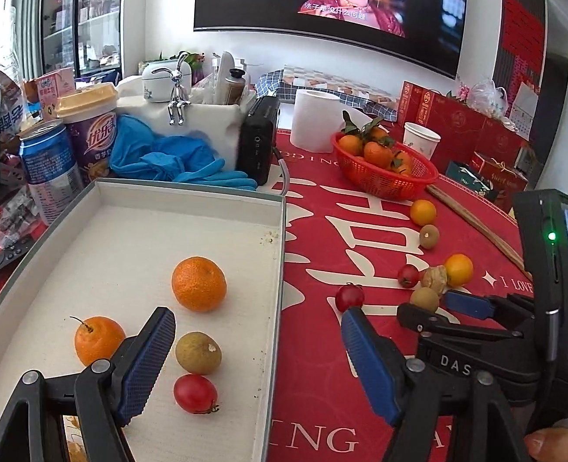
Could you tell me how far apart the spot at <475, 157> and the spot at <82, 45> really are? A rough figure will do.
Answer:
The 3D distance between the spot at <475, 157> and the spot at <82, 45> comes to 110in.
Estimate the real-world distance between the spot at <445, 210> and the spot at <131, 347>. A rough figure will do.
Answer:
The spot at <131, 347> lies at a distance from the spot at <445, 210> of about 17in.
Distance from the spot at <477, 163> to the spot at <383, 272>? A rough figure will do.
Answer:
A string stretched from the spot at <383, 272> to the spot at <477, 163> would measure 57in.
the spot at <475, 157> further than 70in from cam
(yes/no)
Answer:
No.
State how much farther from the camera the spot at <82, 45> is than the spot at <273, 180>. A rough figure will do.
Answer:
The depth offset of the spot at <82, 45> relative to the spot at <273, 180> is 35in.
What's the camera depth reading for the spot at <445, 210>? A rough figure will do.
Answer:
In this image, the depth of the spot at <445, 210> is roughly 14in.
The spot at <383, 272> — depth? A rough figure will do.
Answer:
The depth of the spot at <383, 272> is 10in.
